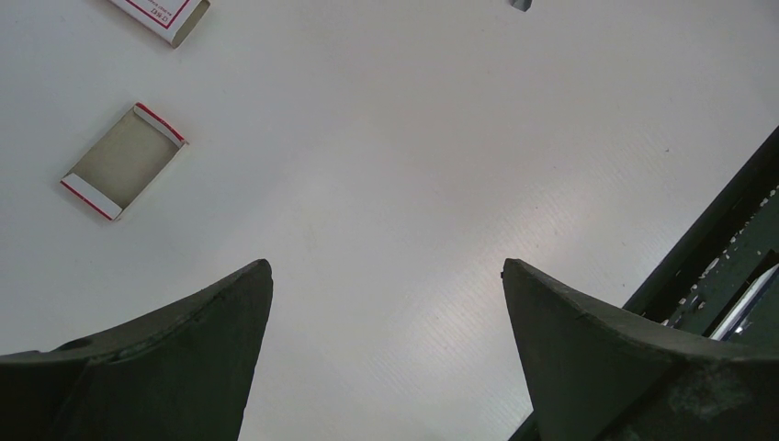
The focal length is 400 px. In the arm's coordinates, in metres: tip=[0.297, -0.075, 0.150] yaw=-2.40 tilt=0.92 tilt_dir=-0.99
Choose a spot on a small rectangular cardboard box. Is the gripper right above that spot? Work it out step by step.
Small rectangular cardboard box: at (122, 163)
Going straight down, the gripper lands at: (349, 251)
Offset right in the picture ≈ -0.147 m
Offset up in the picture ≈ 0.059 m
Picture right, in the arm's axes = (cos(yaw), sin(yaw)) = (cos(-2.40), sin(-2.40)) = (-0.737, -0.675)
Picture up, in the arm's axes = (-sin(yaw), cos(yaw)) = (0.675, -0.737)
Move = offset right × picture right + offset up × picture up = -0.147 × (-0.737, -0.675) + 0.059 × (0.675, -0.737) = (0.148, 0.056) m
New position = tip + move = (0.297, -0.075) + (0.148, 0.056) = (0.445, -0.019) m
Distance to move = √(0.148² + 0.056²) = 0.158 m
Lined up (within 0.02 m)? 0.158 ≥ 0.02, so no
